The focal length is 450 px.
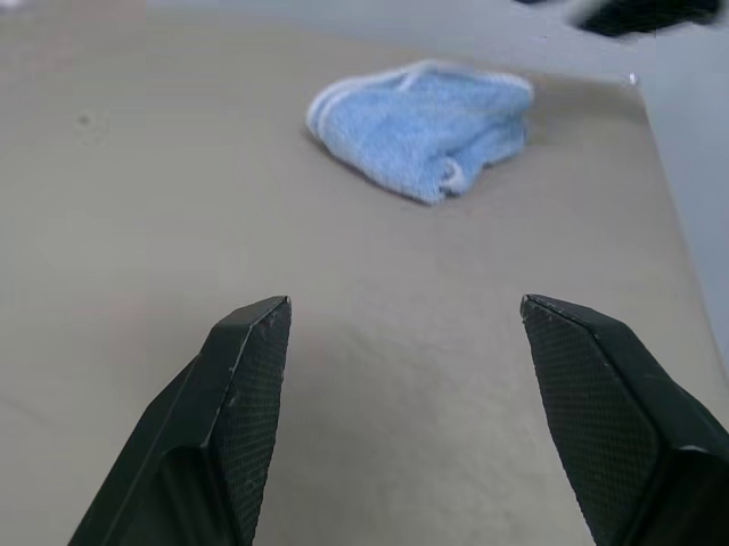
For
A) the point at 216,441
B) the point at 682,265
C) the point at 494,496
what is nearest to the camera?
the point at 216,441

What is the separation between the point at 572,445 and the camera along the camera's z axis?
0.259 ft

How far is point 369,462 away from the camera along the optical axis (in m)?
0.163

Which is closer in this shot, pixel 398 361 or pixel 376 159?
pixel 398 361

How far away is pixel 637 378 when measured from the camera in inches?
2.58

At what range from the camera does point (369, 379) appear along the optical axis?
0.190 m

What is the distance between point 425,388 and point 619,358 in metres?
0.125

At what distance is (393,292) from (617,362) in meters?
0.160

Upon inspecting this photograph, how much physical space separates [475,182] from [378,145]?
0.228 feet

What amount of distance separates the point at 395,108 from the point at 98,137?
0.226 metres

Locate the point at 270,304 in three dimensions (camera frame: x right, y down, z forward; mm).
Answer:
(-20, 6, 96)

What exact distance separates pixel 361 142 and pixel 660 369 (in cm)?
26.2

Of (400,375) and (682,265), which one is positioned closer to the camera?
(400,375)

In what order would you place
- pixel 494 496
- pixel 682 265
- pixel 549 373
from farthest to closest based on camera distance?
1. pixel 682 265
2. pixel 494 496
3. pixel 549 373

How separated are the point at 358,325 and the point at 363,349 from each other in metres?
0.014

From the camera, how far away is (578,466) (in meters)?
0.077

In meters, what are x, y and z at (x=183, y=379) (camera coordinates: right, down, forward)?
(-0.027, 0.016, 0.068)

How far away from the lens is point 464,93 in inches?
13.50

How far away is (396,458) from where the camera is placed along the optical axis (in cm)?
16.5

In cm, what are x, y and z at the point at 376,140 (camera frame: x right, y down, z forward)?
(0.8, -9.2, 30.6)

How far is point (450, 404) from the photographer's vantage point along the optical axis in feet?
0.602

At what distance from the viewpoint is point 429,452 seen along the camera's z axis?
6.63 inches

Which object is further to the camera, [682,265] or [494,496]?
[682,265]
